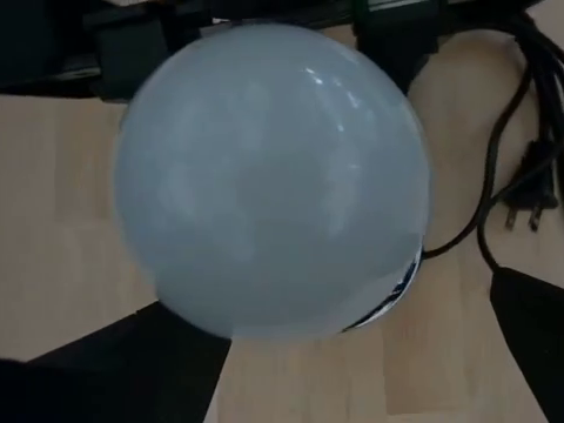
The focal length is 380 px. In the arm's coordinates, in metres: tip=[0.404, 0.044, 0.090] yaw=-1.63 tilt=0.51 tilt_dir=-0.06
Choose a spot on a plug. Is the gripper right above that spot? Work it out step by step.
Plug: pixel (531, 197)
Where the gripper would land: (366, 278)
Error right in the picture ≈ 0.101 m
Error up in the picture ≈ 0.042 m
Picture right, in the arm's axes = (cos(yaw), sin(yaw)) = (cos(-1.63), sin(-1.63)) = (-0.059, -0.998)
Picture up, in the arm's axes = (-sin(yaw), cos(yaw)) = (0.998, -0.059)
Move = error right × picture right + error up × picture up = 0.101 × (-0.059, -0.998) + 0.042 × (0.998, -0.059) = (0.036, -0.103) m
Target = tip + move = (0.404, 0.044) + (0.036, -0.103) = (0.440, -0.059) m
Distance to move = √(0.036² + (-0.103)²) = 0.109 m
Lined up (within 0.02 m)? 0.109 ≥ 0.02, so no
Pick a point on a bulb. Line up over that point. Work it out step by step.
Bulb: pixel (270, 178)
Where the gripper would land: (366, 278)
Error right in the picture ≈ -0.020 m
Error up in the picture ≈ 0.017 m
Picture right, in the arm's axes = (cos(yaw), sin(yaw)) = (cos(-1.63), sin(-1.63)) = (-0.059, -0.998)
Picture up, in the arm's axes = (-sin(yaw), cos(yaw)) = (0.998, -0.059)
Move = error right × picture right + error up × picture up = -0.020 × (-0.059, -0.998) + 0.017 × (0.998, -0.059) = (0.018, 0.019) m
Target = tip + move = (0.404, 0.044) + (0.018, 0.019) = (0.422, 0.063) m
Distance to move = √(0.018² + 0.019²) = 0.026 m
Lined up to begin with (within 0.02 m)? 0.026 ≥ 0.02, so no
